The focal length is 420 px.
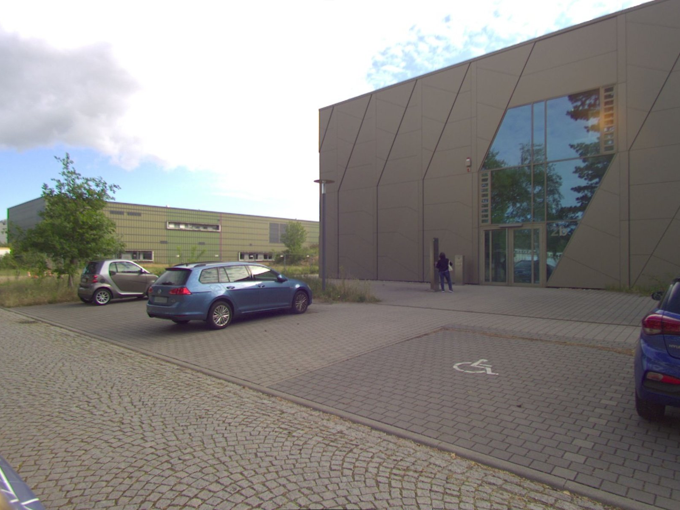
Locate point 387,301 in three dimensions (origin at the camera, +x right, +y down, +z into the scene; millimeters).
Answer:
(1605, 1508, 14248)

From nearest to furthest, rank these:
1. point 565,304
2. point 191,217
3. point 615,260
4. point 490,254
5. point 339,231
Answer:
point 565,304 → point 615,260 → point 490,254 → point 339,231 → point 191,217

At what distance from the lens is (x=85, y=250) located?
17069mm

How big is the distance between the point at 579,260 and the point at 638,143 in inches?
174

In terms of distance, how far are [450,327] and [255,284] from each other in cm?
464

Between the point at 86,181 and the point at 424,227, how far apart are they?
1515 cm

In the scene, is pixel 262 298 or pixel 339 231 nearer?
pixel 262 298

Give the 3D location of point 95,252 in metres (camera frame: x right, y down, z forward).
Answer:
(-10.17, -0.11, 17.46)

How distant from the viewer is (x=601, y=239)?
15799 millimetres

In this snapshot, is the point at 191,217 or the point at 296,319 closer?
the point at 296,319

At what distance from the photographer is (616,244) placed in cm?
1551

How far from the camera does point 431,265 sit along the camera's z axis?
16.4 meters

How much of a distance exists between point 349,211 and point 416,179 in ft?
14.3

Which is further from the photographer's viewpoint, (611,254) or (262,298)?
(611,254)

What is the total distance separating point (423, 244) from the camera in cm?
2064

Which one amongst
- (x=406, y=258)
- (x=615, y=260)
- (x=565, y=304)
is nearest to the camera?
(x=565, y=304)

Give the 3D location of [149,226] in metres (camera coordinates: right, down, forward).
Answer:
(-32.30, -4.77, 71.44)

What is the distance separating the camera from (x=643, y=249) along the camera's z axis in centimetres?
1502

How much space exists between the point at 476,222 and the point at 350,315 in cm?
1005

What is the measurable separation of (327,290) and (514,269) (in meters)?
8.27

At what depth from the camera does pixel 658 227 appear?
14735 millimetres

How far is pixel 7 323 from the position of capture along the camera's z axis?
439 inches

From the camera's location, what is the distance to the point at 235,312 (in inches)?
384
